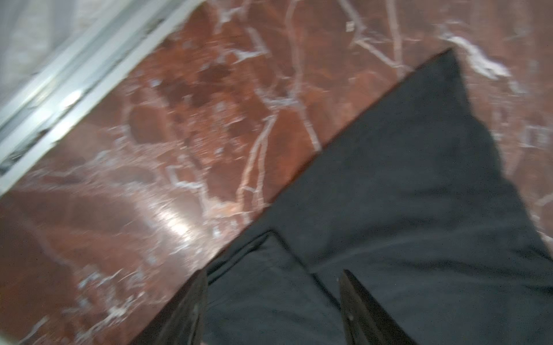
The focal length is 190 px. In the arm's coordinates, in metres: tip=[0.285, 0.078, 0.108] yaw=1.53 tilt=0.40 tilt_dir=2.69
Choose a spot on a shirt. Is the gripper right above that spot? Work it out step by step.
Shirt: at (403, 194)
Going straight down, the gripper lands at: (256, 215)
Offset right in the picture ≈ 0.165 m
Offset up in the picture ≈ 0.015 m
Picture right, in the arm's axes = (cos(yaw), sin(yaw)) = (cos(1.53), sin(1.53)) = (0.041, 0.999)
Picture up, in the arm's axes = (-sin(yaw), cos(yaw)) = (-0.999, 0.041)
Move = offset right × picture right + offset up × picture up = 0.165 × (0.041, 0.999) + 0.015 × (-0.999, 0.041) = (-0.008, 0.165) m
Target = tip + move = (0.285, 0.078) + (-0.008, 0.165) = (0.277, 0.243) m
Distance to move = √((-0.008)² + 0.165²) = 0.165 m
Lined up (within 0.02 m)? 0.165 ≥ 0.02, so no
